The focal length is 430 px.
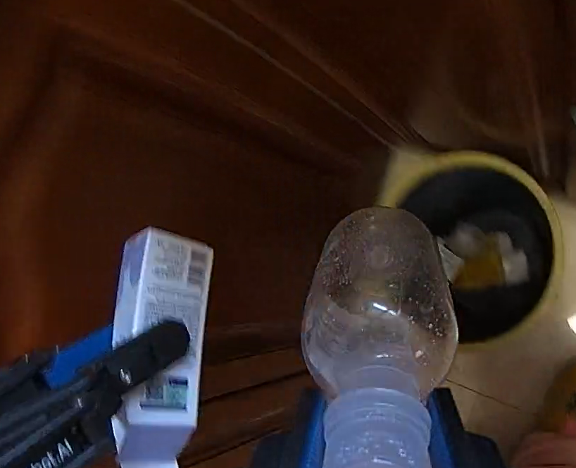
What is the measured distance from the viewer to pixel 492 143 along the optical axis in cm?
46.4

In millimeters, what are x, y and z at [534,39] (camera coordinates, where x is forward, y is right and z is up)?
(200, 132, 117)

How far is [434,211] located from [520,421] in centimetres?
38.2

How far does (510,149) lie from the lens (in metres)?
0.449

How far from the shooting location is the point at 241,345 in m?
0.561

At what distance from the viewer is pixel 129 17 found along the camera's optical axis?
0.986 feet

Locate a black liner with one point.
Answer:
[529, 228]

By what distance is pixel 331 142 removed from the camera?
595 mm

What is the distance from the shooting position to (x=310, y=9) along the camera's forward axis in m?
0.292

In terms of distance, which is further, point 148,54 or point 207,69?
point 207,69

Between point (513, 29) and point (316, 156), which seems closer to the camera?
point (513, 29)

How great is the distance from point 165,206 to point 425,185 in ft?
1.083

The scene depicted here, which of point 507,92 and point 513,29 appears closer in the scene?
point 513,29

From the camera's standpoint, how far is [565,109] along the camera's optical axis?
26.7 cm

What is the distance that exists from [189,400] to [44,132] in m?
0.227

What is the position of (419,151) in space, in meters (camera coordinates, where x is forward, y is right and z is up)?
(0.709, 0.220, 0.145)

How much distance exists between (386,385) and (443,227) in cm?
59.1

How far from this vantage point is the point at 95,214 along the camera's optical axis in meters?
0.343
